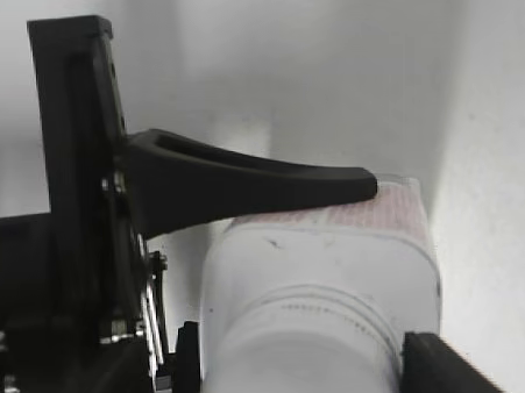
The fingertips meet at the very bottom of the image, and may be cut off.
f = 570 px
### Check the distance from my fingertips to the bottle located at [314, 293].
about 0.8 inches

